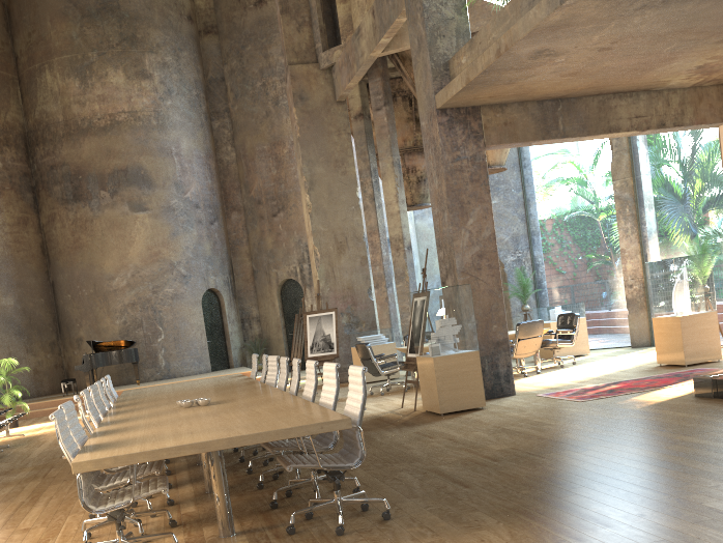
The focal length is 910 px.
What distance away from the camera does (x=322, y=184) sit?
61.9 ft

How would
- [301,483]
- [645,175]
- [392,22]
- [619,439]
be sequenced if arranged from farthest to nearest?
[645,175], [392,22], [619,439], [301,483]

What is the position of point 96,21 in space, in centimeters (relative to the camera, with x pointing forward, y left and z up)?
(2453, 682, 638)

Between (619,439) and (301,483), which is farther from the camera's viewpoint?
(619,439)

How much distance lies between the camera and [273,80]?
25.8m

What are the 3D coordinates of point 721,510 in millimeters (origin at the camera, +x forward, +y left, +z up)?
(4943, -2014, -1329)

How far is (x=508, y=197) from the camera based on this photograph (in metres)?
19.2

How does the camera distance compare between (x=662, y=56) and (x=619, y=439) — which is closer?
(x=619, y=439)

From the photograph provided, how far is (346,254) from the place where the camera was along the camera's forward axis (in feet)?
61.9

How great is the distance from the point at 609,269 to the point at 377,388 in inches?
946

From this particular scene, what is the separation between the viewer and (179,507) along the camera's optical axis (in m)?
7.28

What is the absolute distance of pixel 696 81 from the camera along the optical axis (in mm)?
12629

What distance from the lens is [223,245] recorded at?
85.7 ft

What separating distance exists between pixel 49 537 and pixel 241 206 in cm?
2056

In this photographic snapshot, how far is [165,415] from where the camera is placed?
24.1 ft

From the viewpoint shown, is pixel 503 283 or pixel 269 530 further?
pixel 503 283

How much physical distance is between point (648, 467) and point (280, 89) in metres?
20.9

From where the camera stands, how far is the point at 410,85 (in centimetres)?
1729

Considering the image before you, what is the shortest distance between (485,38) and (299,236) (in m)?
15.1

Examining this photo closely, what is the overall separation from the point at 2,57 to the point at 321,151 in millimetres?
11237

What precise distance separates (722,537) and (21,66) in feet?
80.7

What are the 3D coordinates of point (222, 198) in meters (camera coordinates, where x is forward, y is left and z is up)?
(26.72, 4.01, 2.07)

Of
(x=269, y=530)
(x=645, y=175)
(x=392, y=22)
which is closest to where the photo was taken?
(x=269, y=530)
